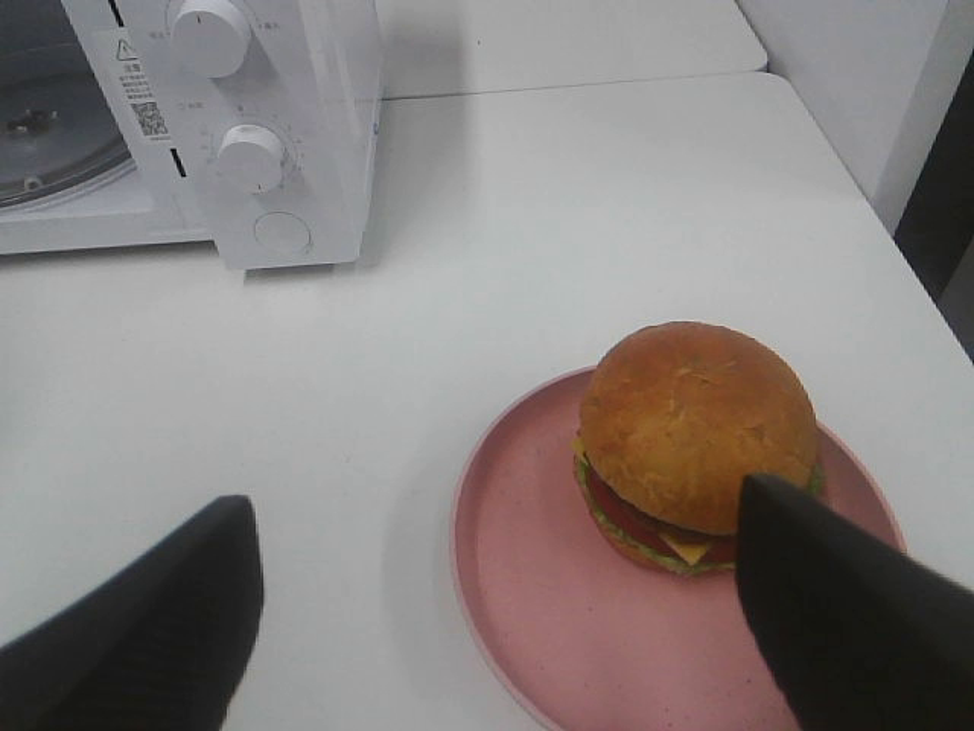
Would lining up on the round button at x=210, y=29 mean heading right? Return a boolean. False
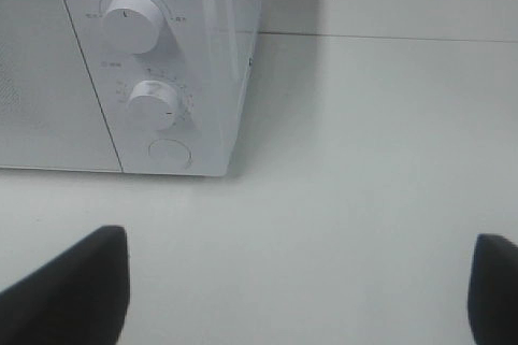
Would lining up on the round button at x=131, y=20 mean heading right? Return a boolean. False
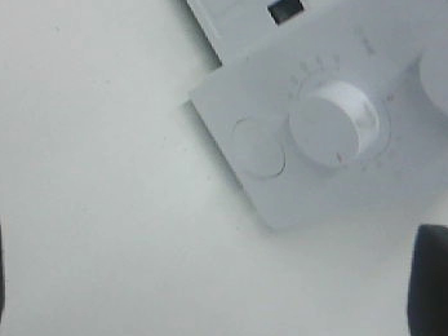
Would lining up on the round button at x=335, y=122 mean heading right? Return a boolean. True
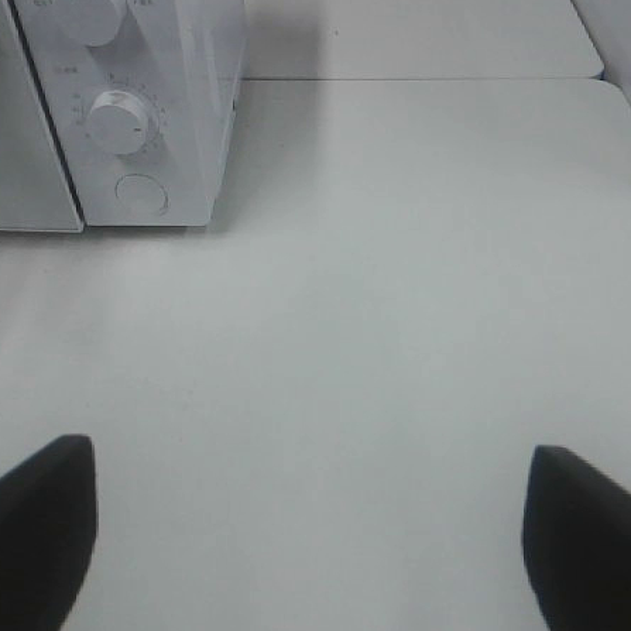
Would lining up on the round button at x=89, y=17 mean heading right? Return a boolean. False
